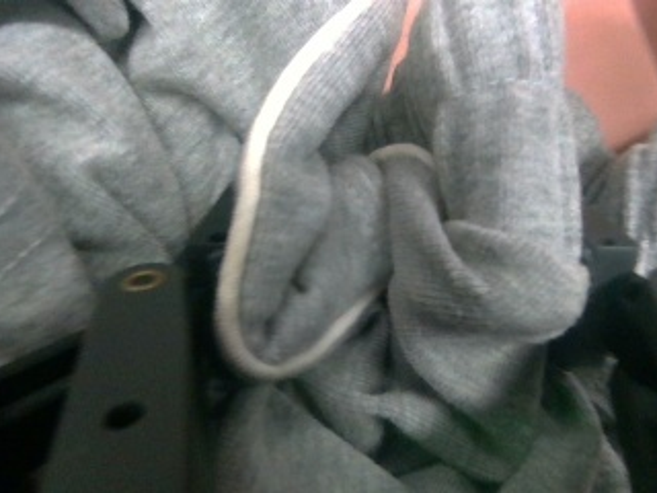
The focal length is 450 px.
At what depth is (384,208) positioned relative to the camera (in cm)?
8.9

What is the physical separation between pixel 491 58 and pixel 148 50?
0.073 m

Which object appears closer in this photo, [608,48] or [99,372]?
[99,372]

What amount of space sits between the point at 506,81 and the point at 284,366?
65 millimetres

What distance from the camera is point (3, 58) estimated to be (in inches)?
3.35

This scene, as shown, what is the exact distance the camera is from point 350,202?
0.293 ft

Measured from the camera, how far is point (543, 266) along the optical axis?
2.70 inches

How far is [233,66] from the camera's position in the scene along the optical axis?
0.332 ft

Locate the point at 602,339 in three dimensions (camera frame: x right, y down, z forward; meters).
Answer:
(0.051, 0.018, 0.079)

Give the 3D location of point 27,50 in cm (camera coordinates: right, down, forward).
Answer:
(-5.6, -3.7, 8.7)

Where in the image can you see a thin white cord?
(253, 196)

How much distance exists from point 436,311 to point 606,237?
0.034m

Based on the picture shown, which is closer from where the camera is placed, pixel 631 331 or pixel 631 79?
pixel 631 331

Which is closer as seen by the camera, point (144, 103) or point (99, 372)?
point (99, 372)

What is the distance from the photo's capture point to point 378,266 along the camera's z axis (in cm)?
9.3

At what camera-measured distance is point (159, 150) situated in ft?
0.341

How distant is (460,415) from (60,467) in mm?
61

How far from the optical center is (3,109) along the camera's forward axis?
8.7 cm
